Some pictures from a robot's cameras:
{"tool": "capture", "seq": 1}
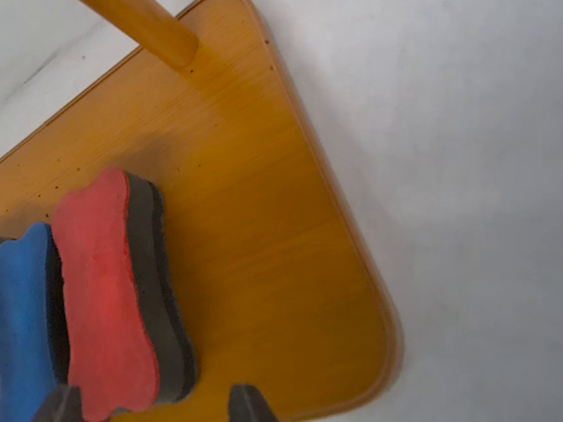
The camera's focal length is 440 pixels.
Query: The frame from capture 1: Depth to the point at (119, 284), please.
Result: 128 mm
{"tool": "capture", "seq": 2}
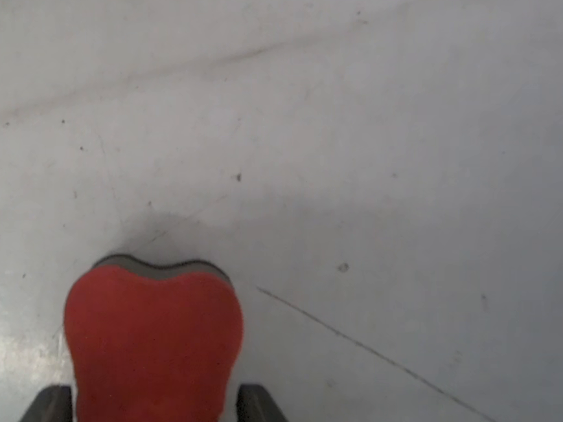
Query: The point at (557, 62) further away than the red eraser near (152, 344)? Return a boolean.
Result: true
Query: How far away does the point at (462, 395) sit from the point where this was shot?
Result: 123 mm
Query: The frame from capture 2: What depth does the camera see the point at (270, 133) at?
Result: 109 mm
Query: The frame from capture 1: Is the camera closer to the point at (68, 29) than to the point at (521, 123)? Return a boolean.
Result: false
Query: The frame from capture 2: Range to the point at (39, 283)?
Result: 99 mm
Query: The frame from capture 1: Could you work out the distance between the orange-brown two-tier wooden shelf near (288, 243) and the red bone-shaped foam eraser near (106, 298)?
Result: 58 mm
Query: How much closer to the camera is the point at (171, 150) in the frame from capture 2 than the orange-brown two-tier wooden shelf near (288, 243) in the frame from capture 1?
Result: 34 mm
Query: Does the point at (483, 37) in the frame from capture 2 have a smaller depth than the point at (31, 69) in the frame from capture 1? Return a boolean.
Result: true
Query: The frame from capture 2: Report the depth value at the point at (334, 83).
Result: 111 mm
